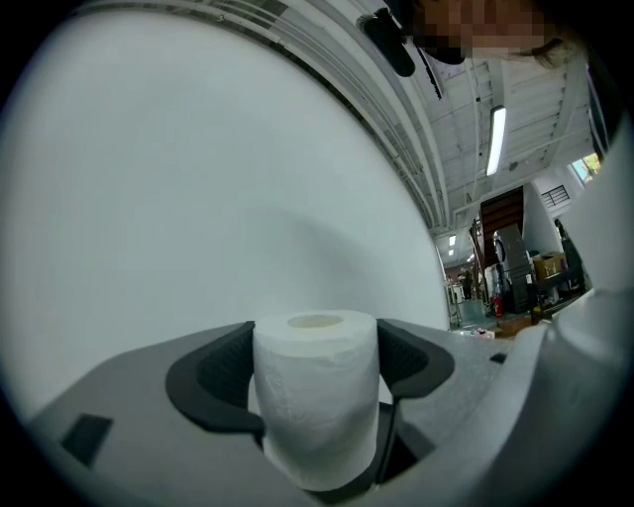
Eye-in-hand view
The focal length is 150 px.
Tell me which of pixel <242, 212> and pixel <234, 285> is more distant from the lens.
pixel <242, 212>
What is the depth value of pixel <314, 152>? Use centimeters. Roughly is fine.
29 centimetres
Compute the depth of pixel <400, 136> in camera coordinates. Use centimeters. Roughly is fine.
106 centimetres
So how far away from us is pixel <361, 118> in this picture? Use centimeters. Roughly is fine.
89 centimetres
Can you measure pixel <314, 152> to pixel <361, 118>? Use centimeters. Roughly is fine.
107 centimetres
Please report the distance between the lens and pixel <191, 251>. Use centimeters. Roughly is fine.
11 centimetres
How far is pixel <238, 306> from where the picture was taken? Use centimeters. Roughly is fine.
13 centimetres
